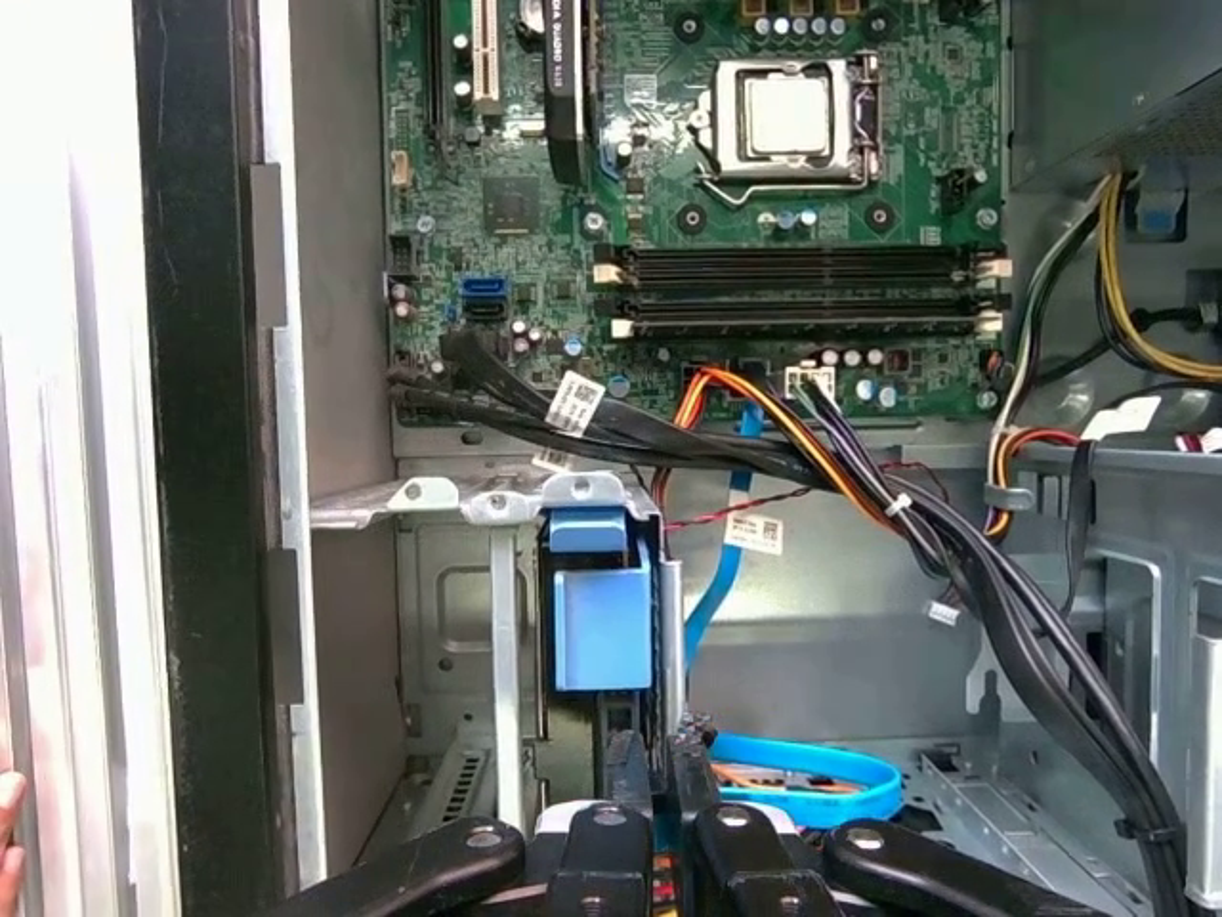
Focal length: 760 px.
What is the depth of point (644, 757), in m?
0.148
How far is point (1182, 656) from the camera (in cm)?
21.2
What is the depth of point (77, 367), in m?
0.314
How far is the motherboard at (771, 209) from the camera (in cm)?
30.3
